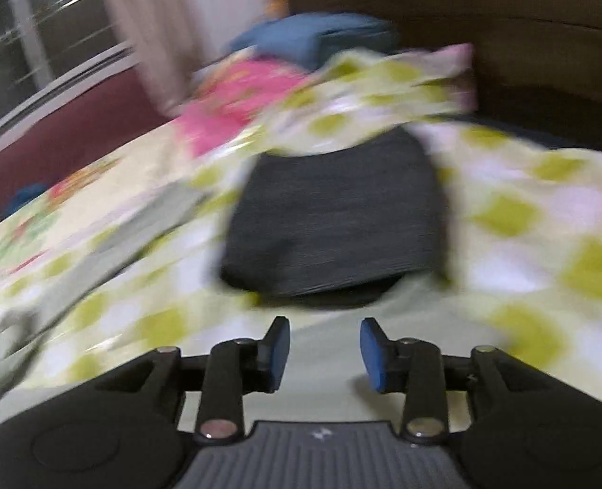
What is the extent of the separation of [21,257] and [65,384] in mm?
539

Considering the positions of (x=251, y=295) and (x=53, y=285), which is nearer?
(x=251, y=295)

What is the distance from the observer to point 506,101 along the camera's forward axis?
515 millimetres

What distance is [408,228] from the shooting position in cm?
27.9

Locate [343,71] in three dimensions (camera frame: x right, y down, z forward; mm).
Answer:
(74, -314, 583)

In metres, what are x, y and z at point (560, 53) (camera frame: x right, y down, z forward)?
(0.386, -0.290, 0.362)

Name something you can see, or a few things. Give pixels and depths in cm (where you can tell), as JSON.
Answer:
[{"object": "green cloth", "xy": [326, 350]}, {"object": "dark grey garment", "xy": [335, 227], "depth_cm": 31.9}]

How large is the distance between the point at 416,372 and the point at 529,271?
0.687ft

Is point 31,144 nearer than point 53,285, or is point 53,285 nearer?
point 53,285

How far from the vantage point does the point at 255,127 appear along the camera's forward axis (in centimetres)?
60.9

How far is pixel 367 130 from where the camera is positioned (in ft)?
1.60

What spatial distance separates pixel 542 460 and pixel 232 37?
2433 mm

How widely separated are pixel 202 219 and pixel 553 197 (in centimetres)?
43.6

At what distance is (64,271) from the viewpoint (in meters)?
0.52

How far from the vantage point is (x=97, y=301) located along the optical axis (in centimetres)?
40.5

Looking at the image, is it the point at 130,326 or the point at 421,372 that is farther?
the point at 130,326

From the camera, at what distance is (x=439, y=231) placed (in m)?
0.28

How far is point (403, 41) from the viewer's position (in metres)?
0.67
